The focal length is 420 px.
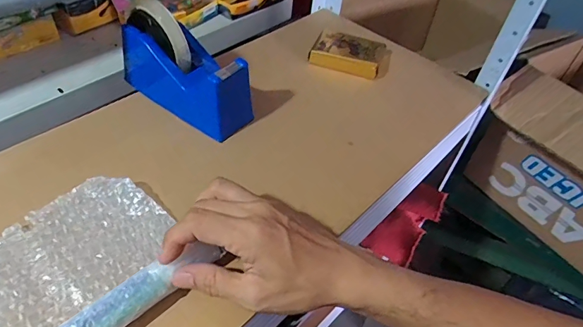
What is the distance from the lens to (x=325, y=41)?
0.571 m

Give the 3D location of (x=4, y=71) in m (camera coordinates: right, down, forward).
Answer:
(-0.391, -0.126, 0.567)

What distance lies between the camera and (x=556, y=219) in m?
0.651

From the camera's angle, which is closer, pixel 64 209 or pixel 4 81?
pixel 64 209

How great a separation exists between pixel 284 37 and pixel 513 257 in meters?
0.593

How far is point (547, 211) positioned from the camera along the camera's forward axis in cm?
65.8

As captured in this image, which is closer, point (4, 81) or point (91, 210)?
point (91, 210)

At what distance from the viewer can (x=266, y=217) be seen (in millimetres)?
308

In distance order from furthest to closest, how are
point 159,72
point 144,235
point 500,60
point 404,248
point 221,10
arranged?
point 221,10
point 404,248
point 500,60
point 159,72
point 144,235

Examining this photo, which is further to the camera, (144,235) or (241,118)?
(241,118)

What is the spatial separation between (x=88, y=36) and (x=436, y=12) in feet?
2.379

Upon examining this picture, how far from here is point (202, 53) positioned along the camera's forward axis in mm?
462

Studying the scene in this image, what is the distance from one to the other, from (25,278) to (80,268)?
39 millimetres

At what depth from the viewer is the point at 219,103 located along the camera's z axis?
0.420 m

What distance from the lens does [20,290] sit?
0.315 metres

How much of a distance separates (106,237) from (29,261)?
58 mm

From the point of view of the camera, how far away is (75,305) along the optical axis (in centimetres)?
31.4

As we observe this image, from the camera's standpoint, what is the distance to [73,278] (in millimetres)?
327

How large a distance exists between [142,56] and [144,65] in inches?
0.40

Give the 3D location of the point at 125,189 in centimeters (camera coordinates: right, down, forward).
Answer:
(-15.2, 2.4, 38.1)

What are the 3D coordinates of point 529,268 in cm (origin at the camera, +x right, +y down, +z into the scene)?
(44.5, 19.7, 77.6)

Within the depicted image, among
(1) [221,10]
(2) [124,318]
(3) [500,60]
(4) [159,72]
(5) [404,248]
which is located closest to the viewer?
(2) [124,318]

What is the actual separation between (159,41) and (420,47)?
0.759 meters
